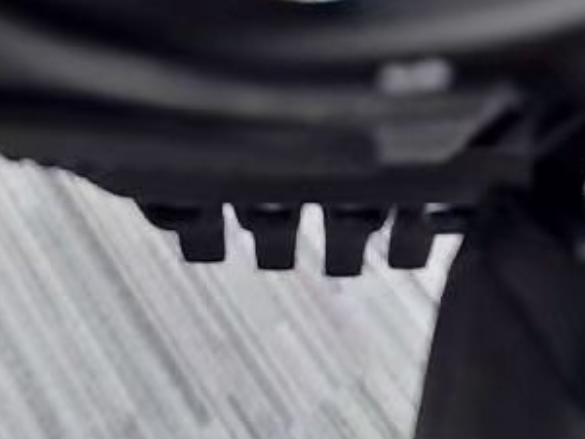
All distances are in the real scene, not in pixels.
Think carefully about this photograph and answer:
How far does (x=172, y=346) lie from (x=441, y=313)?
22.23 inches

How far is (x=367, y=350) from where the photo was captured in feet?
2.052

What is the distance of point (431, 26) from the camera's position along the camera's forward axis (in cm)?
4.2

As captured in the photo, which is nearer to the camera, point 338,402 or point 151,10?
point 151,10

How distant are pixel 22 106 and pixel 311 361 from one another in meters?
0.589

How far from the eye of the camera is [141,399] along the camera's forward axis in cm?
56.6

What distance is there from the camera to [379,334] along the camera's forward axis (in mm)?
637

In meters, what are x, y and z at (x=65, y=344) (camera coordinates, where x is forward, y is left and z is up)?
(0.581, 0.228, -0.128)

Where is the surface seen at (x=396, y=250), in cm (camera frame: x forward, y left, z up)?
(9.1, -1.7, -0.5)

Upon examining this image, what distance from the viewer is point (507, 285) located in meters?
0.052

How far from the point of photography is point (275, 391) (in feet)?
1.933

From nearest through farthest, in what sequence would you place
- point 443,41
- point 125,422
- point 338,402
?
point 443,41
point 125,422
point 338,402

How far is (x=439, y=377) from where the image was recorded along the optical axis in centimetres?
6.2

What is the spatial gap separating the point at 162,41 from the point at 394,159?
0.020 meters

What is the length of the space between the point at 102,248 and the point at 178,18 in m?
0.626

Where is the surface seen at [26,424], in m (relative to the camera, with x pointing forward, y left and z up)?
(0.540, 0.252, -0.196)

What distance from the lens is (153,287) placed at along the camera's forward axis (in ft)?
2.044

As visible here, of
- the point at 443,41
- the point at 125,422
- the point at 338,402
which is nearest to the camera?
the point at 443,41

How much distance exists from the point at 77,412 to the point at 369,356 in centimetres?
30.6

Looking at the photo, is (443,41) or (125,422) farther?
(125,422)

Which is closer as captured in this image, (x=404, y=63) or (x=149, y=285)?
(x=404, y=63)

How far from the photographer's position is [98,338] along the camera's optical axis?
588 mm
